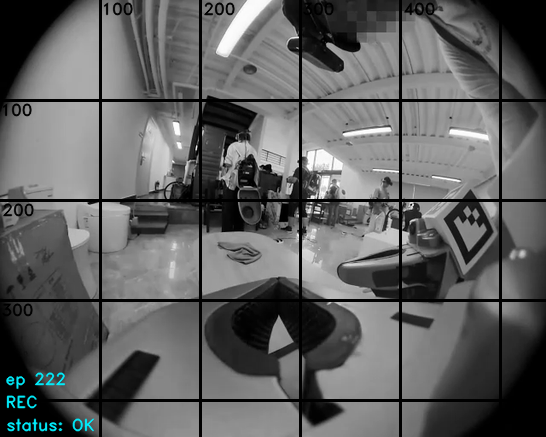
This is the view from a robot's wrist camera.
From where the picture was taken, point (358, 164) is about 4.41 m away.
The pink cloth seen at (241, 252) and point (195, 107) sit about 3.62 m from each other.
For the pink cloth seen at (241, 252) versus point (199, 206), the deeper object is point (199, 206).
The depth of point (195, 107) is 2.20 m.
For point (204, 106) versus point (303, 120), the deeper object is point (303, 120).
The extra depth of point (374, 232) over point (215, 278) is 0.69 m.
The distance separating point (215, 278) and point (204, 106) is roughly 3.39 m.
